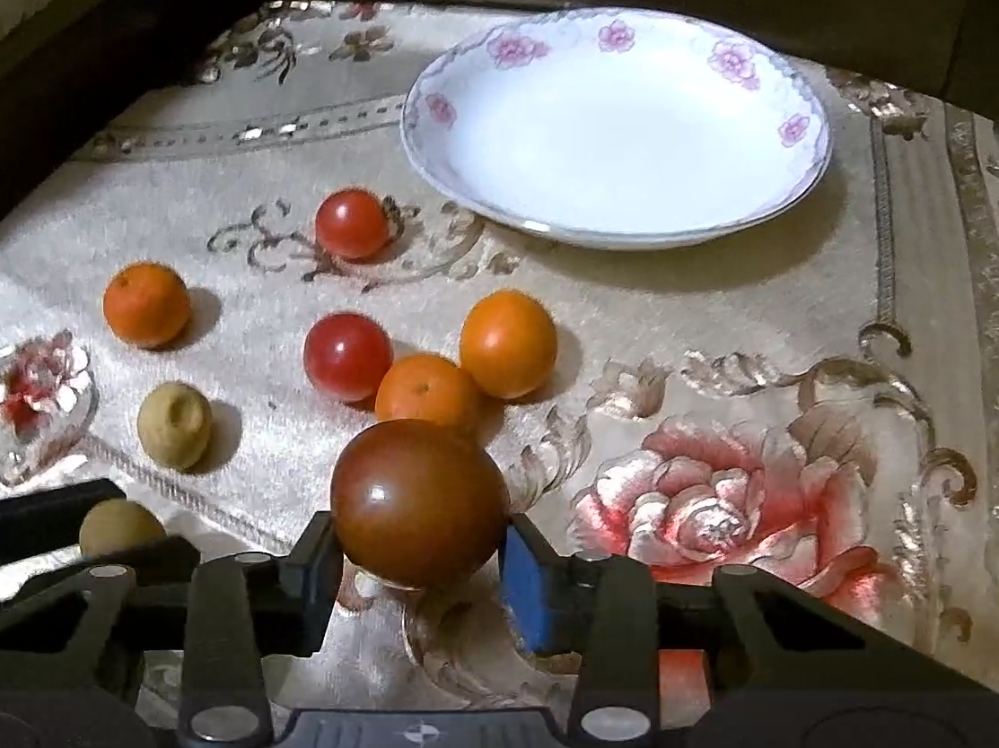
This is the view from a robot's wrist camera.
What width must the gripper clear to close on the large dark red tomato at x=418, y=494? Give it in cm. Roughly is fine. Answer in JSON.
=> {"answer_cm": 4}
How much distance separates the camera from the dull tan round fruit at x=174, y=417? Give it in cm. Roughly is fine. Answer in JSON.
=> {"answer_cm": 20}
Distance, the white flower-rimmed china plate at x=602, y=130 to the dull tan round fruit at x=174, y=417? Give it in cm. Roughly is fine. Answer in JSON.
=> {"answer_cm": 21}
